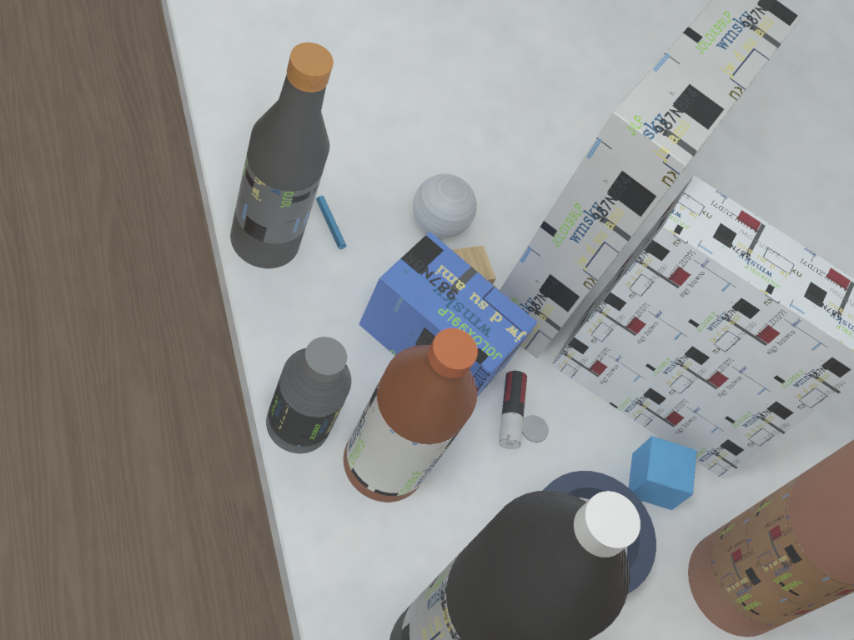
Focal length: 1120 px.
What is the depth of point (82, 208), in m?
1.826
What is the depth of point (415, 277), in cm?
89.0
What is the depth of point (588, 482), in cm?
90.6
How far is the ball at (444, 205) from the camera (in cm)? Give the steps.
Actual span: about 5.5 cm
Endpoints: (422, 228), (467, 183)
Span in pixels = sqrt((467 - 422)^2 + (228 - 183)^2) = 64 px
Depth = focal length * actual span / span in pixels = 1120 * 5.5 / 64 = 96.2 cm
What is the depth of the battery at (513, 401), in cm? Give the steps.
Actual span: about 6.8 cm
Endpoints: (509, 448), (517, 370)
Span in pixels = sqrt((517 - 509)^2 + (448 - 370)^2) = 78 px
Depth = focal length * actual span / span in pixels = 1120 * 6.8 / 78 = 97.6 cm
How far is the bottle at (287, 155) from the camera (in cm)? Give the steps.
Actual span: about 5.8 cm
Endpoints: (248, 143), (323, 166)
Span in pixels = sqrt((323 - 248)^2 + (166 - 143)^2) = 78 px
Depth = focal length * actual span / span in pixels = 1120 * 5.8 / 78 = 83.3 cm
